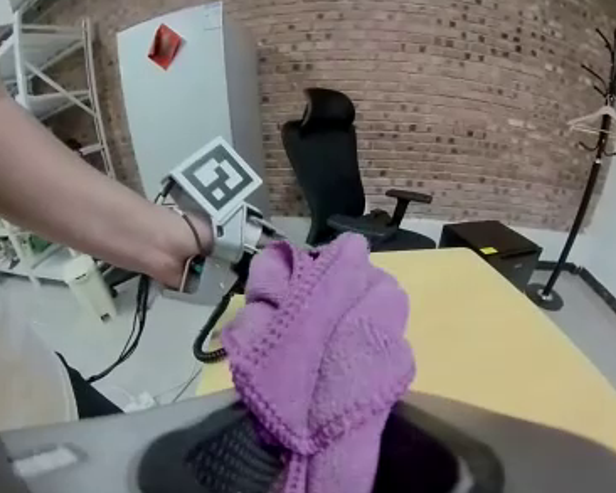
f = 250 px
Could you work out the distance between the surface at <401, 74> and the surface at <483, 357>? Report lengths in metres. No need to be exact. 1.5 m
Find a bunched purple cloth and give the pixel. <325, 344>
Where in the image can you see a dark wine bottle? can't see any dark wine bottle
